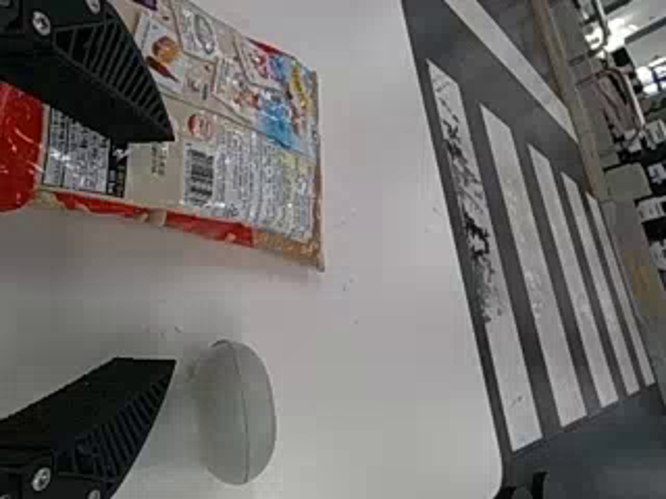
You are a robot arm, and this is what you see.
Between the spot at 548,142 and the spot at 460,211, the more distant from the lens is the spot at 548,142.
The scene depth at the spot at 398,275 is 1.5 feet.
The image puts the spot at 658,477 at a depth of 13.1 feet.
